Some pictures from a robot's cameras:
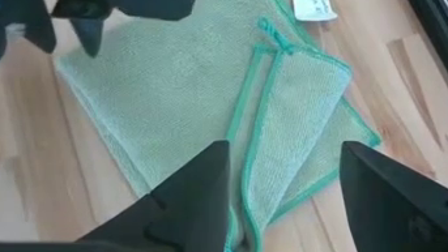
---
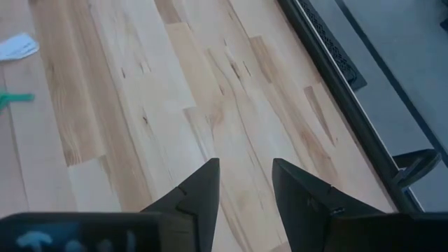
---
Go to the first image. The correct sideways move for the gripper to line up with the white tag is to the right.
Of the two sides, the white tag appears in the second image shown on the left.
